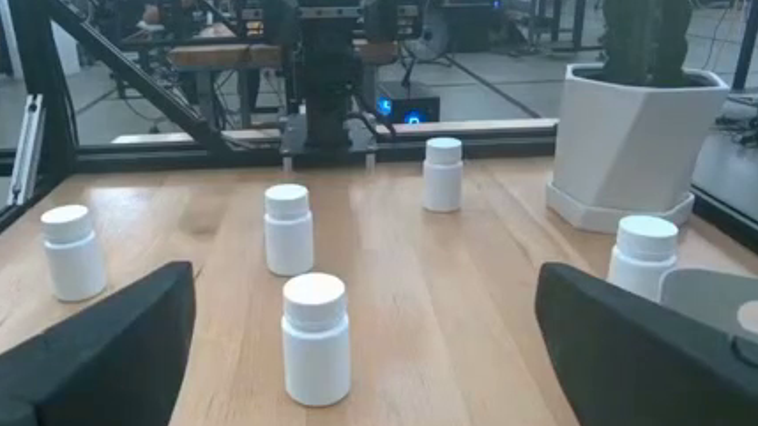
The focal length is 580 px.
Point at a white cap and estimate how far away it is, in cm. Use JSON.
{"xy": [647, 234], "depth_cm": 38.3}
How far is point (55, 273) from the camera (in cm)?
45.3
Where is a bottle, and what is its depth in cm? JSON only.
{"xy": [313, 322], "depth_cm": 32.3}
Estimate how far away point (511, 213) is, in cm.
59.4
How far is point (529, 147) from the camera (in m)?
0.76
